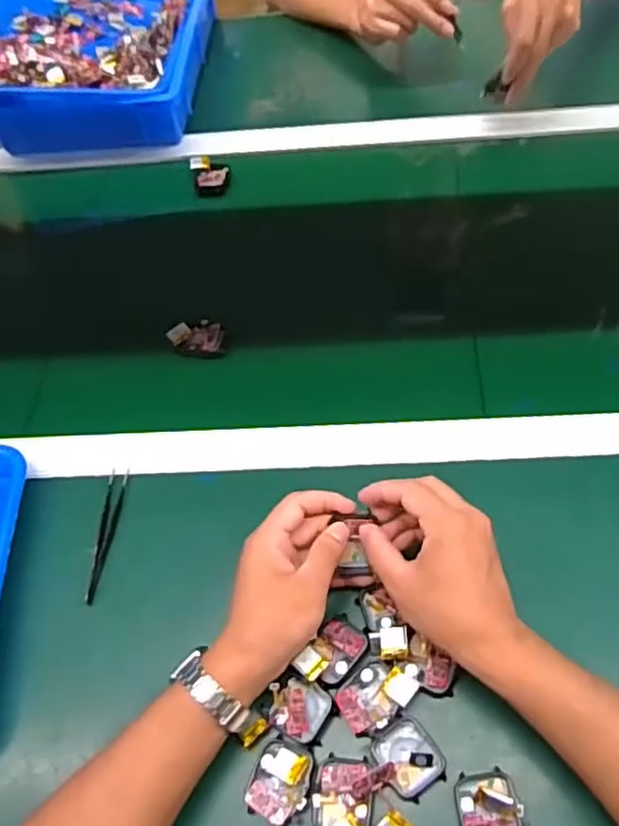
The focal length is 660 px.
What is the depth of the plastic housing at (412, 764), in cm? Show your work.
Edge pixels: (388, 727), (429, 787)
Actual size ≈ 4.8 cm
Size in pixels = √((429 - 388)² + (787 - 727)²) = 73 px
Distance = focal length × actual size / size in pixels = 660 × 4.8 / 73 = 43.4 cm
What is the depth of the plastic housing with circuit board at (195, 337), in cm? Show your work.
Edge pixels: (165, 337), (225, 337)
Actual size ≈ 5.8 cm
Size in pixels = 225 - 165 = 60 px
Distance = focal length × actual size / size in pixels = 660 × 5.8 / 60 = 63.8 cm
